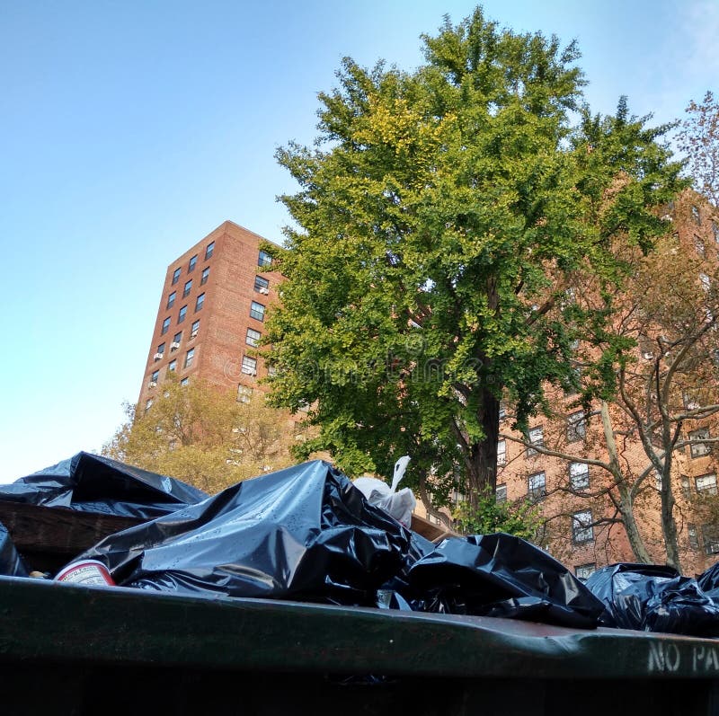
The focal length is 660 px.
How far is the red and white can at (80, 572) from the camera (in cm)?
167.8
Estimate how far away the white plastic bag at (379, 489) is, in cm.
301.2
